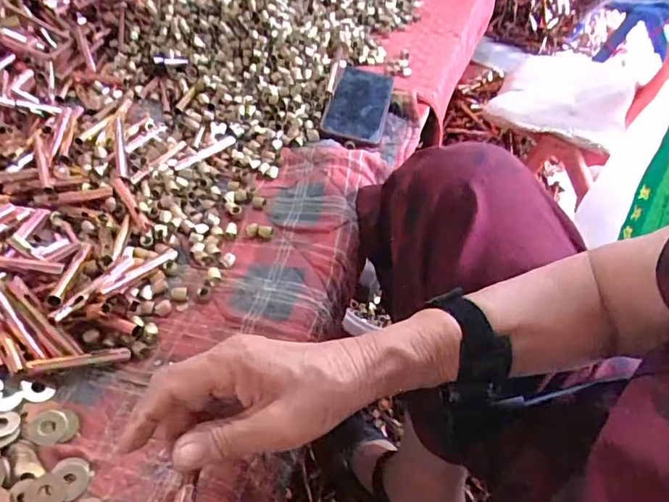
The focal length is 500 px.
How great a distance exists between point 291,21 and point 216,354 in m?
0.569

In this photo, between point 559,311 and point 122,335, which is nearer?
point 559,311

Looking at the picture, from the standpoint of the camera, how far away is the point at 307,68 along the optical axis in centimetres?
67.0

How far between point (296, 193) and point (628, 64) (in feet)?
4.991

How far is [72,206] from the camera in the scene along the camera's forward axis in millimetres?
526

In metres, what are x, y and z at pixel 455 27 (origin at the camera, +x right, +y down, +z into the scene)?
(0.196, -0.362, 0.821)

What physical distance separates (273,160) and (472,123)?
684mm

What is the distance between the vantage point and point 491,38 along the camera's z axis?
167.1cm

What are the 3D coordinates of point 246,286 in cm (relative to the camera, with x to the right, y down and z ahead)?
(-8.0, 3.3, 46.1)

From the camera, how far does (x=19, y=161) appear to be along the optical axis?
0.552m

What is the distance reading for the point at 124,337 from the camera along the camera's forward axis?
16.38 inches

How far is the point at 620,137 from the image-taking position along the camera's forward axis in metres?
0.943

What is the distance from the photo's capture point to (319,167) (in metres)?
0.550

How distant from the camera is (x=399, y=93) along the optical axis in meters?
0.657

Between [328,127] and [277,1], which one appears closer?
[328,127]

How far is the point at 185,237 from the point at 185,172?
9.0cm

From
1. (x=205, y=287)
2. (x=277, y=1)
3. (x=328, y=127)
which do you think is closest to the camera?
(x=205, y=287)

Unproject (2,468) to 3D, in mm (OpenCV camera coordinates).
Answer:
(-225, 147, 341)

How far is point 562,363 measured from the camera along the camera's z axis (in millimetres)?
345

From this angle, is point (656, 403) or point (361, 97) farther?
point (361, 97)

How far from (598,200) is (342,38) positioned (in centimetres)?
47.8

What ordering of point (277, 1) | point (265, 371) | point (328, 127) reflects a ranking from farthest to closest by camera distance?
point (277, 1), point (328, 127), point (265, 371)

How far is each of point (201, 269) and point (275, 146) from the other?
19.0 cm
